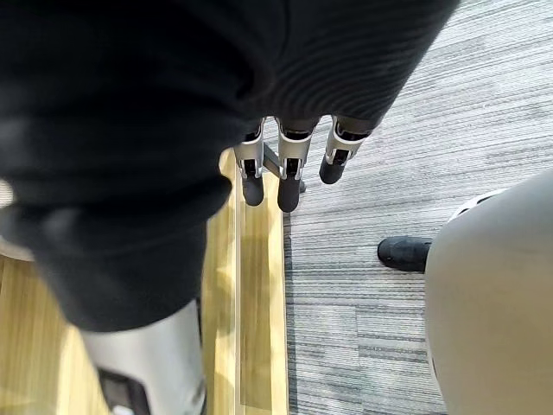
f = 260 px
Input: distance the wooden board at column 258, row 303 and the surface at column 292, row 21
Output: 50.1 centimeters
Input: Is the wooden board at column 258, row 303 less than 110 centimeters away from where the picture was taken?
Output: Yes
Input: What is the distance between the camera and the surface at column 301, row 290?
Output: 57.7 centimeters
Input: Tell me which of the surface at column 196, row 226 and the surface at column 71, row 328 is more distant from the lens.
Output: The surface at column 71, row 328
Input: Checking: how far is the surface at column 387, row 252 from my camera right now?
Output: 50.0 centimeters
Input: Tell me the depth offset from the surface at column 292, row 21 to the surface at column 339, row 99.
Output: 2.4 centimeters
